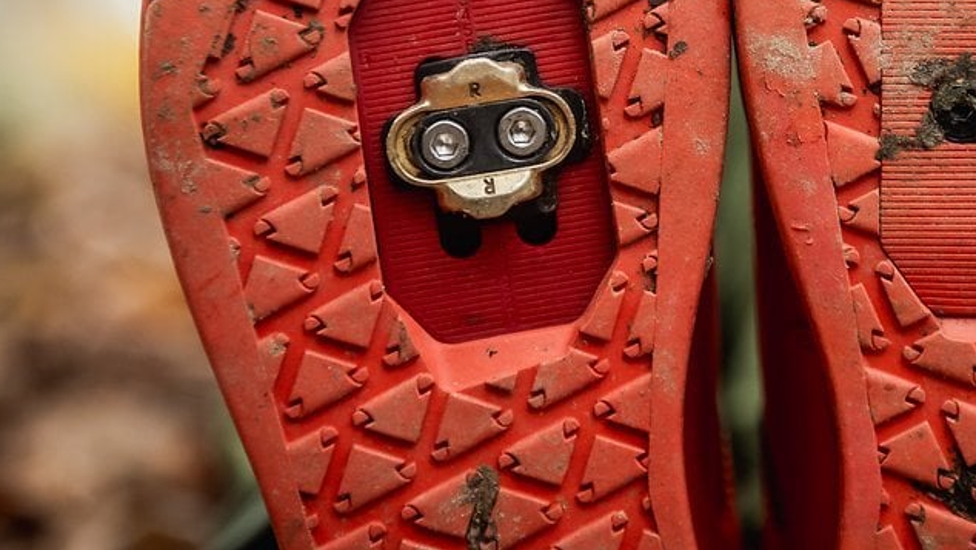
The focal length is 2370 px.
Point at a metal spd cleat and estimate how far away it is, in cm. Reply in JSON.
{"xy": [485, 133], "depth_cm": 41.6}
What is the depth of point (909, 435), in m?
0.409
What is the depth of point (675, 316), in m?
0.413
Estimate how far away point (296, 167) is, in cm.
41.4
